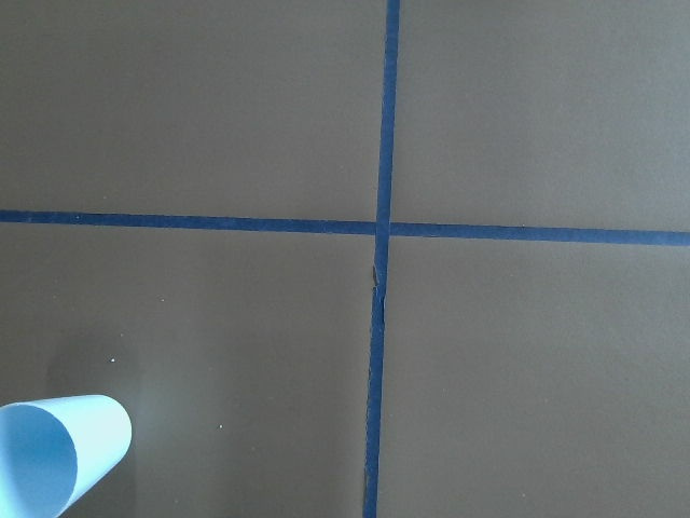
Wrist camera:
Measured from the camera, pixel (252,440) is 37.7 centimeters away.
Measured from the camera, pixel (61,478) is 33.7 centimeters away.
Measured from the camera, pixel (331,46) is 39.3 centimeters away.
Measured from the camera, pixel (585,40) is 37.6 centimeters away.
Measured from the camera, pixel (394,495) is 36.6 centimeters away.
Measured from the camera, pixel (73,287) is 39.9 centimeters away.
